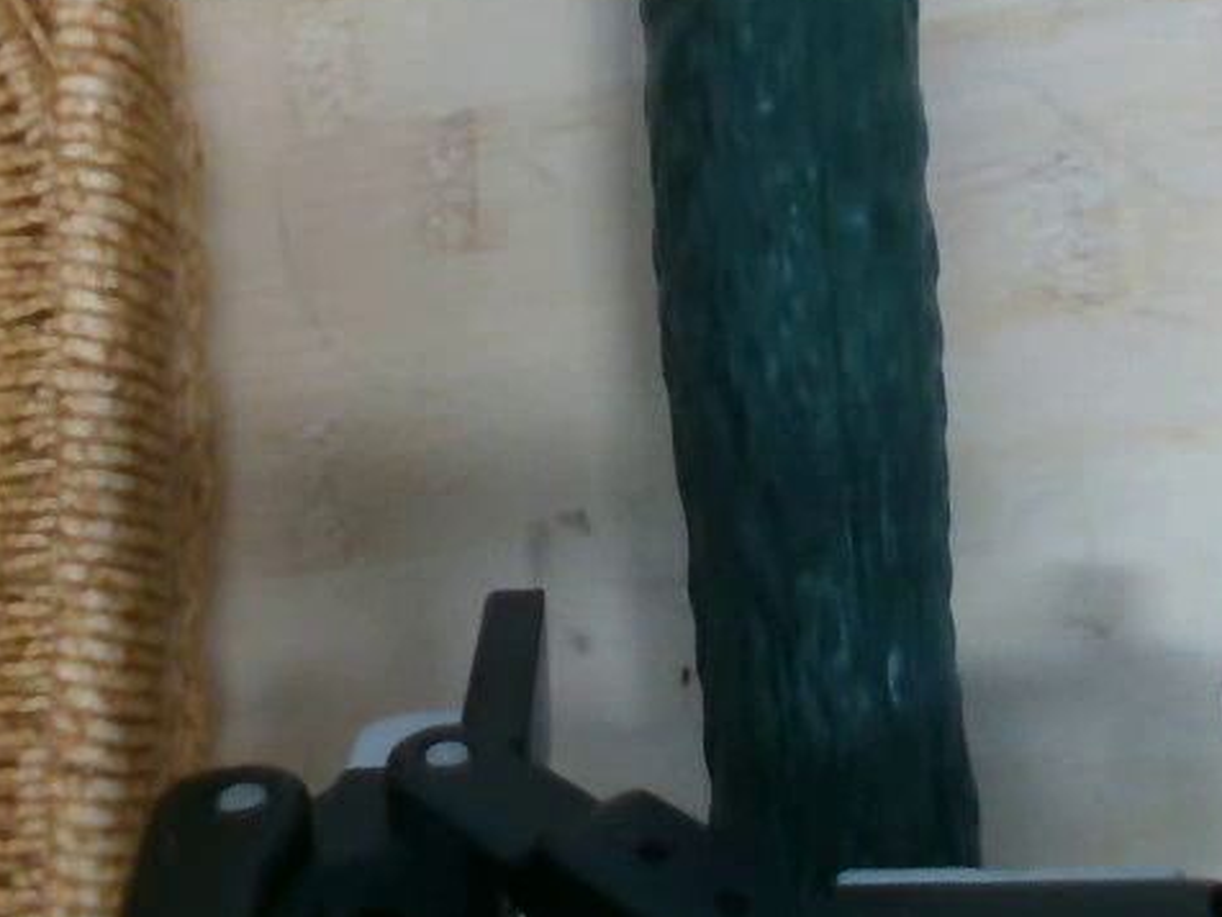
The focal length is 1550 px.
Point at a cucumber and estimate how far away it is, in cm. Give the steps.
Pixel: (789, 134)
Edges: (665, 367), (941, 349)
Size in pixels = √((941 - 665)² + (367 - 349)²) = 277 px
True size ≈ 3.7 cm
Depth = focal length × true size / size in pixels = 1550 × 3.7 / 277 = 20.7 cm
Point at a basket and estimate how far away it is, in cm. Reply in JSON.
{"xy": [11, 453], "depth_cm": 24.9}
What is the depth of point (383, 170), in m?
0.25
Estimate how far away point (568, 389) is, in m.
0.24
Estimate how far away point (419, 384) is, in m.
0.25
